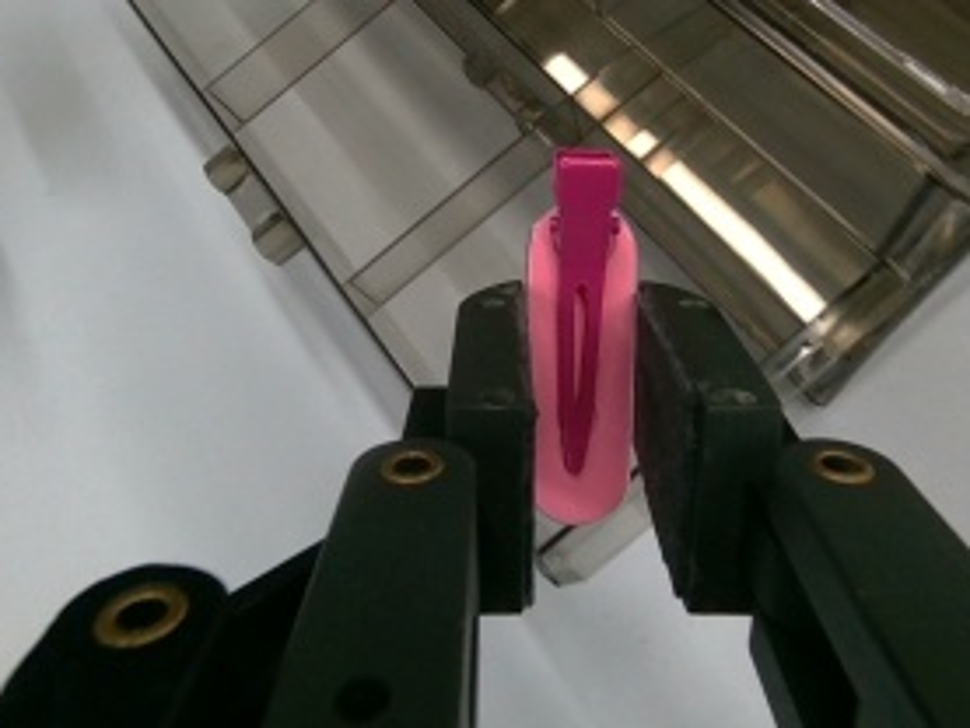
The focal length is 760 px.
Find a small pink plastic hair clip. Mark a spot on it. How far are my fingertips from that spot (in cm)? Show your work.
Where the fingertips would meet: pixel (580, 351), depth ≈ 11.2 cm
Small pink plastic hair clip: pixel (583, 348), depth ≈ 10.2 cm
Forward = object depth − fingertip depth = 10.2 − 11.2 = -1.0 cm
Right of the fingertips ≈ 0.0 cm
Down from the fingertips ≈ -0.1 cm
Straight-line distance = √(forward² + right² + down²) = √((-1.0)² + 0.0² + (-0.1)²) = 1.0 cm
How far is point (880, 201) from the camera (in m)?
0.117
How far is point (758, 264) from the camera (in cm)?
20.2
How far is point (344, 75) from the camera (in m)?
0.250
